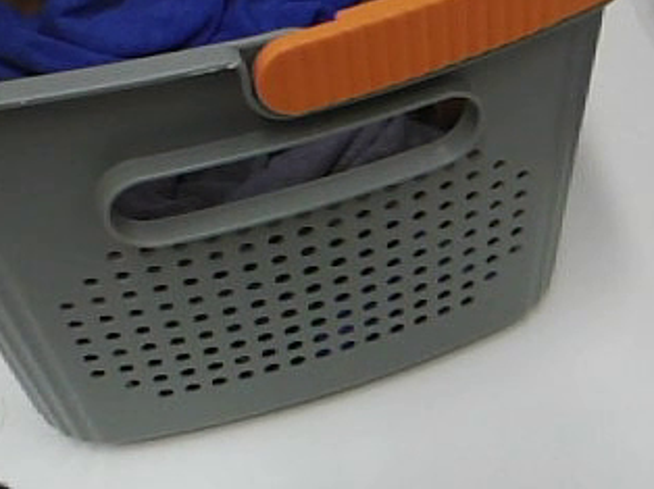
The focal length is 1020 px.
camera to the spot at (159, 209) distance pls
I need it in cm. about 41.8 cm
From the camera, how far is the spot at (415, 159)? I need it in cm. about 32.9 cm
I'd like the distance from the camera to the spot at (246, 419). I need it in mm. about 422 mm
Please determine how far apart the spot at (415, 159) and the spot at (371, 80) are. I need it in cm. about 4.8 cm
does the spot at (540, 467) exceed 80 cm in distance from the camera nope
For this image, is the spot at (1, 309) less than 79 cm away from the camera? yep
